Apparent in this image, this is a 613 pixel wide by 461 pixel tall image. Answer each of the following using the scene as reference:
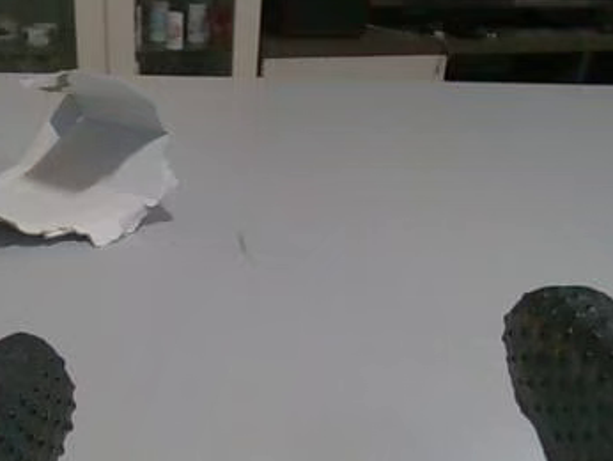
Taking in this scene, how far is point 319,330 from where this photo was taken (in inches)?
11.39

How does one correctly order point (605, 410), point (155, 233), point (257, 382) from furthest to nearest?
point (155, 233)
point (257, 382)
point (605, 410)

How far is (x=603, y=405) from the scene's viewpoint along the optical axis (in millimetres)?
82

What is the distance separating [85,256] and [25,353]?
25.5 centimetres

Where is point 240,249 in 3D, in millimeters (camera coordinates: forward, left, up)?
(358, 33, -9)

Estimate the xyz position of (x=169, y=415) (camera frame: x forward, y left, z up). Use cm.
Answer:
(22.5, 4.4, -6.0)

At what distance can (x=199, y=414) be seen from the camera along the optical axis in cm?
22.8

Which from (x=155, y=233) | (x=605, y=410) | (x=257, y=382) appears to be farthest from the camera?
(x=155, y=233)

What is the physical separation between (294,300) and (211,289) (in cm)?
3.7

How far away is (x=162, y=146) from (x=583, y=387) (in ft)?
1.110

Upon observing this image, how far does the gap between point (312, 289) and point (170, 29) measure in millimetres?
1209

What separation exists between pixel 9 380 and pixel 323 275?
10.25 inches

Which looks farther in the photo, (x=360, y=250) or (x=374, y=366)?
(x=360, y=250)

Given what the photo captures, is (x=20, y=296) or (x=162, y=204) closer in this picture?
(x=20, y=296)

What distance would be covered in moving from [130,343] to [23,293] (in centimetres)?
6.2

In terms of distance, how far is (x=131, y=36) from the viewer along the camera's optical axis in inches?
53.25

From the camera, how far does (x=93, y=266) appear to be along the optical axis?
32.4 centimetres

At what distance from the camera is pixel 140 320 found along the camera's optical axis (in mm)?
284

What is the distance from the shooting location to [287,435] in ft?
0.734

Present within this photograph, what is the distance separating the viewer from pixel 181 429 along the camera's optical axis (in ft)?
0.719

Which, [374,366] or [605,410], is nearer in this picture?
[605,410]

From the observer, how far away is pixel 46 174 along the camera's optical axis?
0.420 metres

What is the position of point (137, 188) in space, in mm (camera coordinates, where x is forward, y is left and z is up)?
(388, 92, 22)
